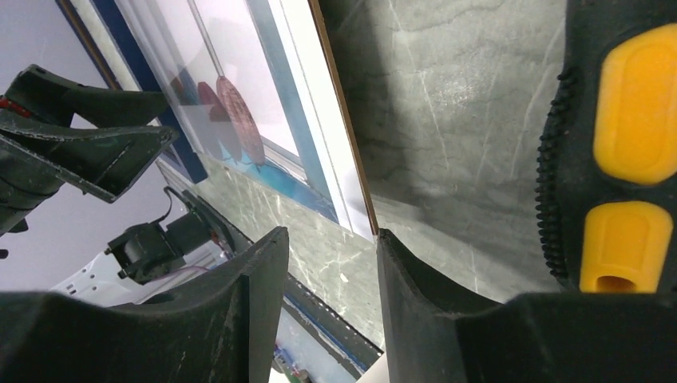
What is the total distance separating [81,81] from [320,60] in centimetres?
76.1

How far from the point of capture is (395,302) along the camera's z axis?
89 millimetres

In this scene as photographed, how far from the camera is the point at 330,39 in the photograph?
13.5 centimetres

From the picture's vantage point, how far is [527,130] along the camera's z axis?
94 mm

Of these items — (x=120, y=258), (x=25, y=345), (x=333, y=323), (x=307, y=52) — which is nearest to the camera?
(x=25, y=345)

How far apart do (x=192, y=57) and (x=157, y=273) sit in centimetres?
42.3

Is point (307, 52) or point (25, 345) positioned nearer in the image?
point (25, 345)

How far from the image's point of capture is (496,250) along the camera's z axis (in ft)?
0.416

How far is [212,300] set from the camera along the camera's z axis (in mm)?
70

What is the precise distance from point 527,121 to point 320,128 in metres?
0.080

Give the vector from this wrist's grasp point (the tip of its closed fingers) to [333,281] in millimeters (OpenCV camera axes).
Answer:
(-4, 57, 138)

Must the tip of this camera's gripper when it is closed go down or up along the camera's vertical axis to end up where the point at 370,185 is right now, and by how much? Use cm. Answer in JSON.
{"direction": "up", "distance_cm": 2.1}

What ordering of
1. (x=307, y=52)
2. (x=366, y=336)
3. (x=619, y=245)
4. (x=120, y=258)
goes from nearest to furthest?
(x=619, y=245), (x=307, y=52), (x=366, y=336), (x=120, y=258)

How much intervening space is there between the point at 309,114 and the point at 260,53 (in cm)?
4.1

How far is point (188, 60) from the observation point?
25.4cm

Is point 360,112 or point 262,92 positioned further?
point 262,92

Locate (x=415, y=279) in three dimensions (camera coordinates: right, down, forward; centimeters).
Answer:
(1.8, 2.3, 8.7)

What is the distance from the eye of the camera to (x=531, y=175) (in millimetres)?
100

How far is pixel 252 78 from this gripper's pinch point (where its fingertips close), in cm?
9.5

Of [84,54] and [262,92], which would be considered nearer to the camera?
[262,92]

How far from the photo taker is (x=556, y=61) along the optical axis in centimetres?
8.0

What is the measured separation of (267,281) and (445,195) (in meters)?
0.072

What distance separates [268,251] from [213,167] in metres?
0.319

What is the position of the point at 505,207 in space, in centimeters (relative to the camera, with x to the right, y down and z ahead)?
(5.3, 0.6, 11.3)

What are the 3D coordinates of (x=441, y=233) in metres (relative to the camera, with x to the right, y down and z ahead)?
(0.041, 0.018, 0.145)

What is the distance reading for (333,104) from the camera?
129 mm

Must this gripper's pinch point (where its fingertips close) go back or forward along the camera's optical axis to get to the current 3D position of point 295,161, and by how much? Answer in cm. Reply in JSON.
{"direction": "forward", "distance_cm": 3.8}
